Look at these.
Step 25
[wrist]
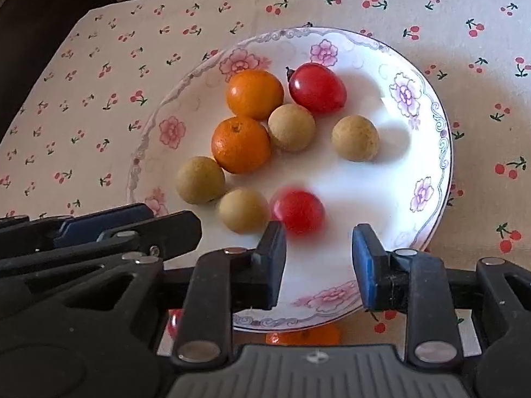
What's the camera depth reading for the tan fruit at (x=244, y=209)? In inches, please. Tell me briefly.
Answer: Approximately 8.0 in.
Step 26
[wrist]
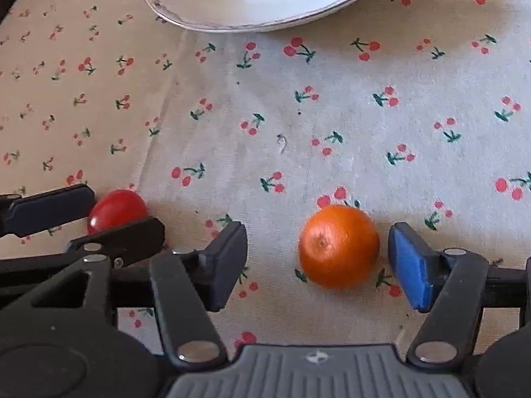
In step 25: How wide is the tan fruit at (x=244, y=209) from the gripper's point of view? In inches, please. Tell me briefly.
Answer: Around 1.1 in, I'd say.
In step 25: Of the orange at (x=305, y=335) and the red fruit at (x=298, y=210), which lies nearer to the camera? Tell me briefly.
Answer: the orange
